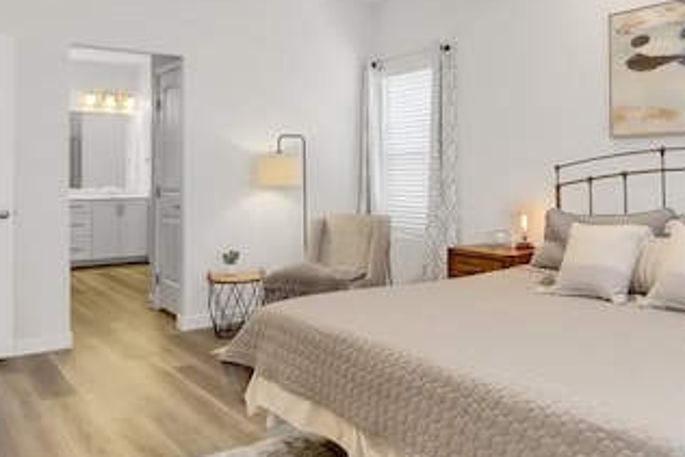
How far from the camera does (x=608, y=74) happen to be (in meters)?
4.03

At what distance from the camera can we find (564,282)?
124 inches

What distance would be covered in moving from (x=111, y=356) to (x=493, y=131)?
10.2 ft

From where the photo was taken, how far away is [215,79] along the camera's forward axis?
220 inches

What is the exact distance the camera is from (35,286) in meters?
4.96

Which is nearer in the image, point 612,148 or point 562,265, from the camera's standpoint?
point 562,265

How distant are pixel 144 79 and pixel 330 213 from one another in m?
5.03

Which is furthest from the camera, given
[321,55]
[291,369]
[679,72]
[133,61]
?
[133,61]

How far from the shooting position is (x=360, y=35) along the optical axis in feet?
20.4

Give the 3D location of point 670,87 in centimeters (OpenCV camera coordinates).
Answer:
(191, -82, 366)

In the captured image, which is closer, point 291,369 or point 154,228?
point 291,369

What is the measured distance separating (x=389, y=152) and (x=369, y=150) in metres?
0.20

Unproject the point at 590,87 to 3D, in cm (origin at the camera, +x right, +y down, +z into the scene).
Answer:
(162, -91, 416)

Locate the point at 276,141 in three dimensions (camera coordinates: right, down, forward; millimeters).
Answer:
(-544, -755, 5868)

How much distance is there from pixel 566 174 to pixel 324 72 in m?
2.60

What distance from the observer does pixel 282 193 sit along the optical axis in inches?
235

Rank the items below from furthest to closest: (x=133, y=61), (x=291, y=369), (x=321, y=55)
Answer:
(x=133, y=61) → (x=321, y=55) → (x=291, y=369)

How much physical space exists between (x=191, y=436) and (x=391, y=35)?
4052 mm

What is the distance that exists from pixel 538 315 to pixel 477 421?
0.91 meters

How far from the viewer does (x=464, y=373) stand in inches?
81.4

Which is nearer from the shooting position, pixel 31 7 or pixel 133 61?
pixel 31 7

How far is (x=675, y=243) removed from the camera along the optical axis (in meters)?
2.84

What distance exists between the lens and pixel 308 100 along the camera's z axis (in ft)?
19.7
